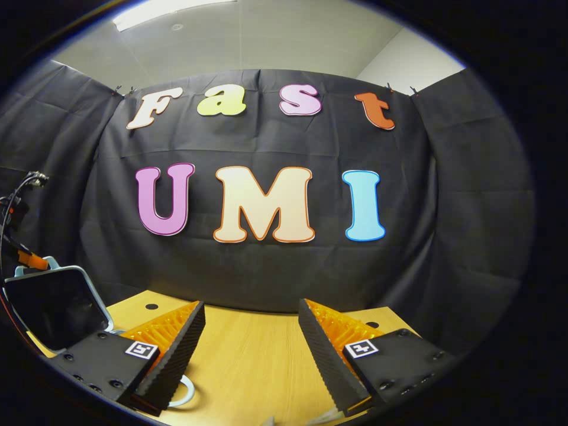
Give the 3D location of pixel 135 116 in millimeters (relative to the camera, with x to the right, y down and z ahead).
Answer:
(-786, -632, 663)

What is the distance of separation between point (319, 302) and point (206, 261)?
484 millimetres

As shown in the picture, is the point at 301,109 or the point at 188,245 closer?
the point at 188,245

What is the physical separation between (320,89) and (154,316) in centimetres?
138.1

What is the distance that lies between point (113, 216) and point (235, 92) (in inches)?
35.66

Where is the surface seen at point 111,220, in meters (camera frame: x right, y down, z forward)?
(-0.792, 0.036, 0.604)

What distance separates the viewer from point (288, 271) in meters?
0.670

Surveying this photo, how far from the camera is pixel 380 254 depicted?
2.290ft

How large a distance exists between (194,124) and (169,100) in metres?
0.307

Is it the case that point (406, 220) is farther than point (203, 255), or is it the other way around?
point (406, 220)

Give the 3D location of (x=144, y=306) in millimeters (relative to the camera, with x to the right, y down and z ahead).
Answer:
(-549, 440, 520)

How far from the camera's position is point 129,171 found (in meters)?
0.627

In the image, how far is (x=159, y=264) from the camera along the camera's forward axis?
24.78 inches

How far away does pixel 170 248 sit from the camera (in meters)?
0.629

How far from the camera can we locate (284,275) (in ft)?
2.194

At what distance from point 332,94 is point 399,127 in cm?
38.9

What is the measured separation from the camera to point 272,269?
2.187 ft

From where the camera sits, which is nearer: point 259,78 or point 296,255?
point 296,255

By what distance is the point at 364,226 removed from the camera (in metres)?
0.703

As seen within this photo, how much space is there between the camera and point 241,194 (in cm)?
67.3

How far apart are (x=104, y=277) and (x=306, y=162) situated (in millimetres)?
1194
